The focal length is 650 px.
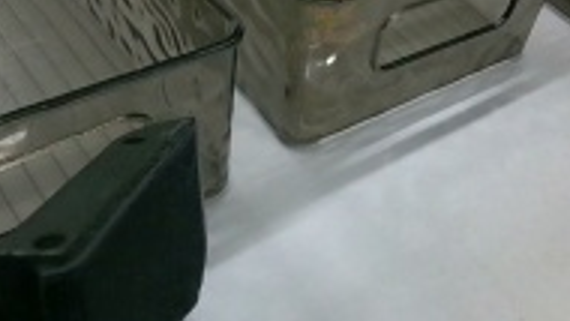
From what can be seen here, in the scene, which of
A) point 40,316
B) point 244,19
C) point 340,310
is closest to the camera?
point 40,316

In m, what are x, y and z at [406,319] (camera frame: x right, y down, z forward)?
(0.043, 0.055, 0.228)

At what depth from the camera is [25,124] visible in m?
0.174

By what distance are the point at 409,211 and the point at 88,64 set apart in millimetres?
151

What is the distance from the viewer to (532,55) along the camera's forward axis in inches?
13.05

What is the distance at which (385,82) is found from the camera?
27.2 centimetres

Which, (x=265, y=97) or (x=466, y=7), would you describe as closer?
(x=265, y=97)

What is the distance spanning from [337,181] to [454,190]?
49 mm

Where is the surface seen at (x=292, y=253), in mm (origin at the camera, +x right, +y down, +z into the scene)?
(4, 33, 243)

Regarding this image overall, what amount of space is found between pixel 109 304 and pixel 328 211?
0.614ft

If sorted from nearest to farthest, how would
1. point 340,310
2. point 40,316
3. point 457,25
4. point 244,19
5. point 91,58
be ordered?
point 40,316 → point 340,310 → point 244,19 → point 91,58 → point 457,25

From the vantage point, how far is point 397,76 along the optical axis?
0.273 metres

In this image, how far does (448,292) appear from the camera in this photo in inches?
9.27

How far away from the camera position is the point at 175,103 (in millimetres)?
204

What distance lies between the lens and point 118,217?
75 mm

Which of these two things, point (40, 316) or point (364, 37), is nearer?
point (40, 316)

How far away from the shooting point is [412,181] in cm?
26.9

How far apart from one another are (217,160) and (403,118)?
0.094m

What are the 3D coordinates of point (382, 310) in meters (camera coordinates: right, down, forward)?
(0.035, 0.052, 0.230)

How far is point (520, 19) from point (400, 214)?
4.72 inches

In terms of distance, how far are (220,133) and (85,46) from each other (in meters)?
0.106

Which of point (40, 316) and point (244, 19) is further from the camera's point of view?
point (244, 19)

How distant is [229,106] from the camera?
223 millimetres
